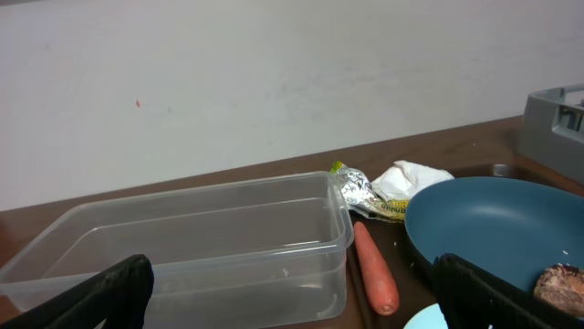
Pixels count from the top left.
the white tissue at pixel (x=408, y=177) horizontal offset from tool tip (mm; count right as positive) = 168
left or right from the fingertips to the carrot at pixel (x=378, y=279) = right
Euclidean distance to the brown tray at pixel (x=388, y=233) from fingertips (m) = 0.307
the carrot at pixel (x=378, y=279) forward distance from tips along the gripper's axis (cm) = 13.4
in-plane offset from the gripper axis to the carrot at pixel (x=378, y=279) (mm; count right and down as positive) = [81, 150]
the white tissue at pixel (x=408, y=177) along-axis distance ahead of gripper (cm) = 31.1
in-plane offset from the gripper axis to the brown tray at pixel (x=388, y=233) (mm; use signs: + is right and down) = [119, 170]
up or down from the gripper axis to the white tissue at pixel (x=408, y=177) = down
